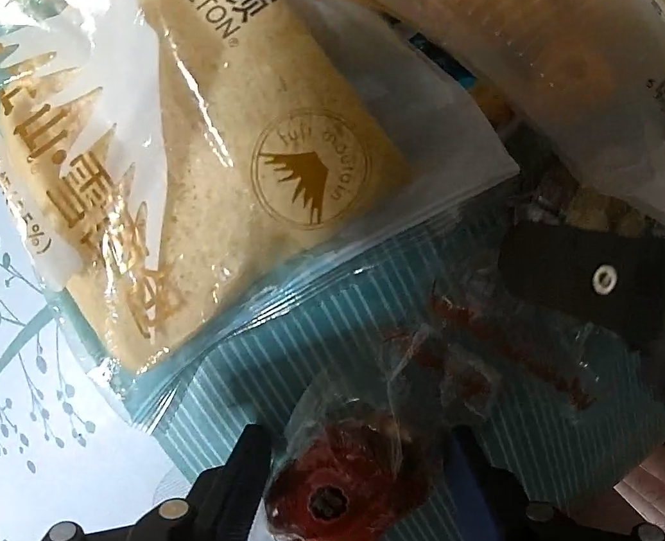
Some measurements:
What's the depth to the surface at x=34, y=321? No need to be exact. Answer: about 0.10 m
Give me the depth of the surface at x=383, y=540. No need to be exact. Answer: about 0.12 m
So how far is the surface at x=334, y=367 from the surface at x=383, y=540? No need to be exact. Answer: about 0.07 m
